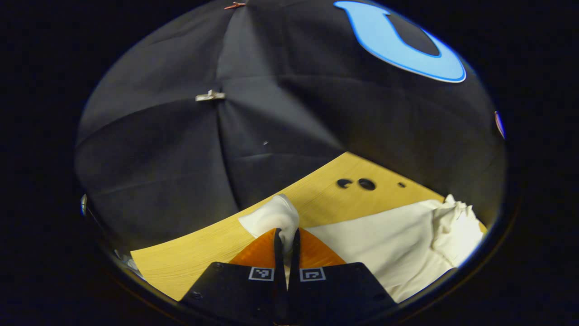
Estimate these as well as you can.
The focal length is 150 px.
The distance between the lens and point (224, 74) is 41.7 cm.
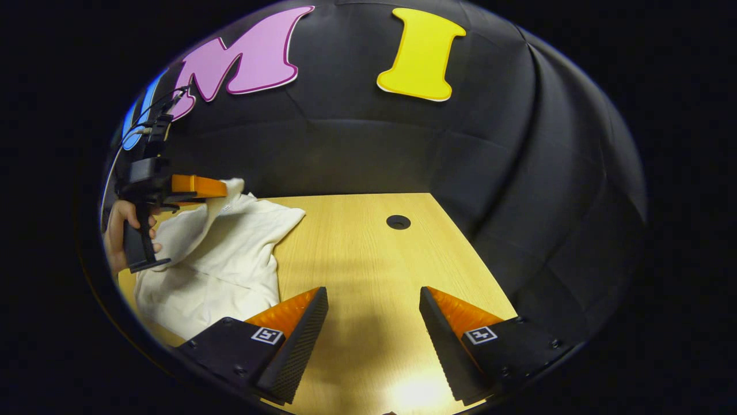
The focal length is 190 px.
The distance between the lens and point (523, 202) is 39.6 cm.
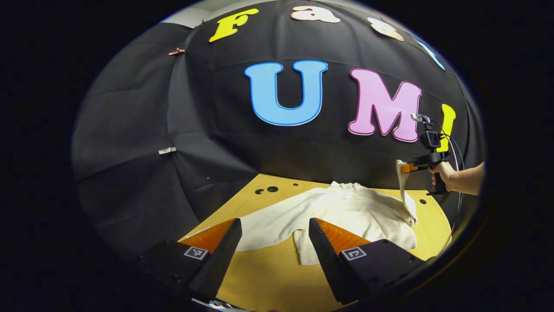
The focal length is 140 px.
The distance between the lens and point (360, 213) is 42.9 cm.
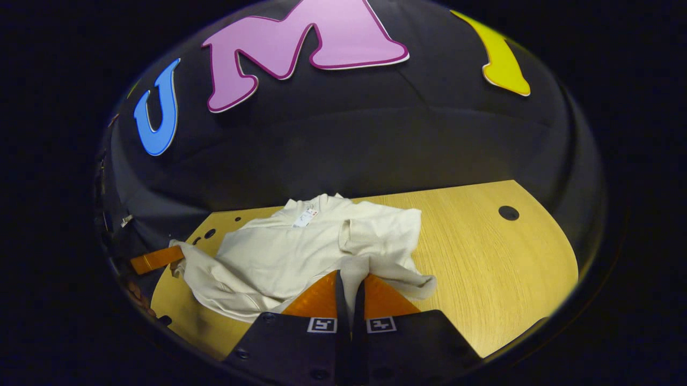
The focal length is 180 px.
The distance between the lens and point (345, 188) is 41.0 cm.
